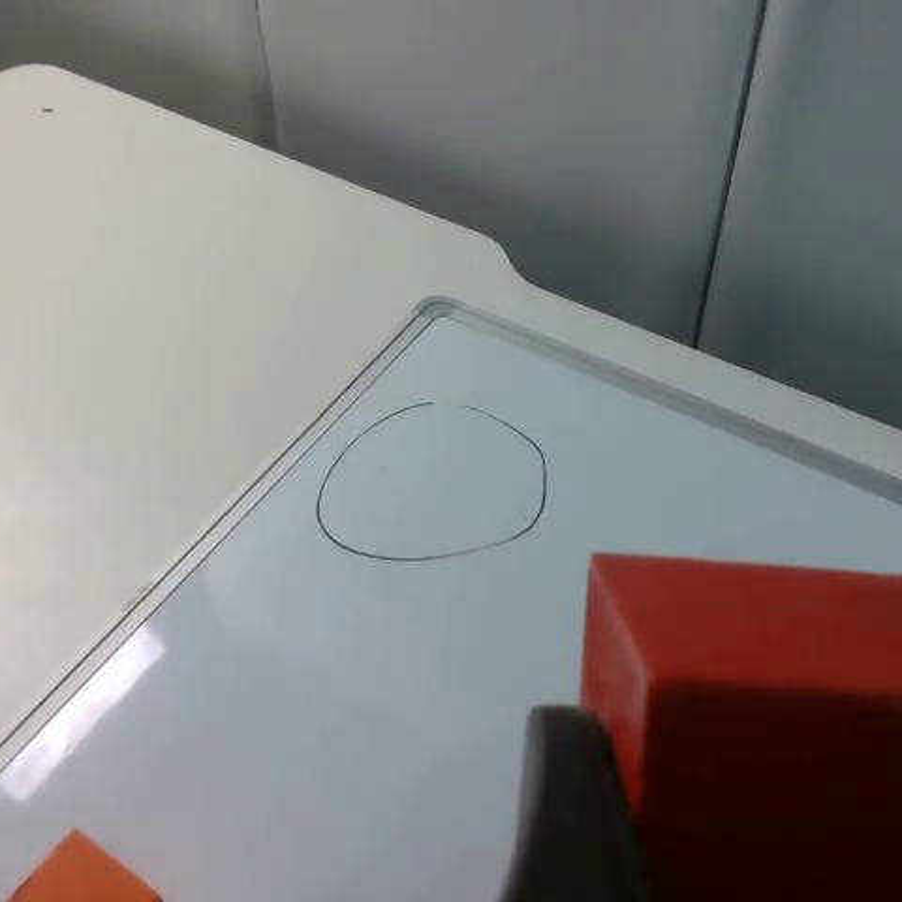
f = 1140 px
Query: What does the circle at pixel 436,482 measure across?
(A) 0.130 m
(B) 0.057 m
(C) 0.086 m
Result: (A) 0.130 m
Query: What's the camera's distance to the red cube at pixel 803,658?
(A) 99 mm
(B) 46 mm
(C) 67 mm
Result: (A) 99 mm
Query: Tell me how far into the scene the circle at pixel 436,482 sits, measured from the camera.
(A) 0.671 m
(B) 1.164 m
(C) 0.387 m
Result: (A) 0.671 m
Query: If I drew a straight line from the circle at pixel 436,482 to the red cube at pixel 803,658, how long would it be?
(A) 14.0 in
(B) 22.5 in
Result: (B) 22.5 in
